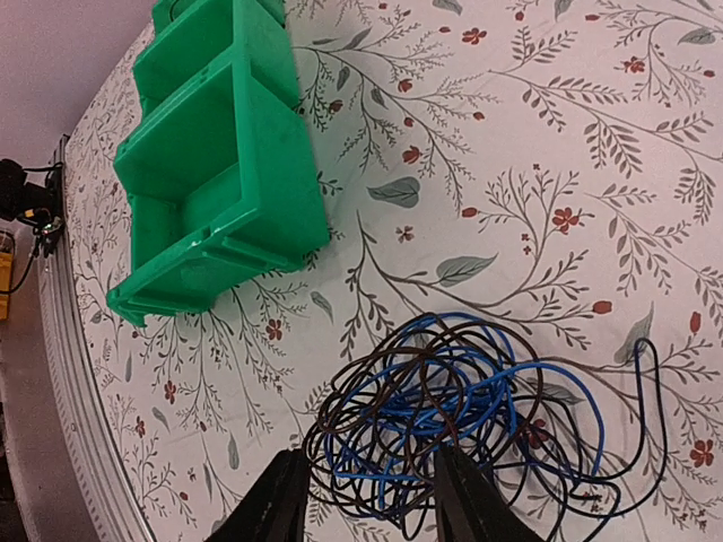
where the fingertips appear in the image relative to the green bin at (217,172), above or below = below
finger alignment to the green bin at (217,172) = 11.7 cm to the left; 3.5 cm up
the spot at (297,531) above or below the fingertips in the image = below
